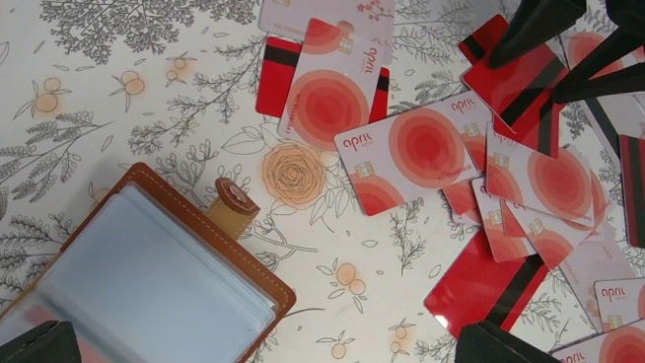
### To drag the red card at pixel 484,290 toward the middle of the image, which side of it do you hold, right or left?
Left.

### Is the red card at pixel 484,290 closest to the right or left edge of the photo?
Right.

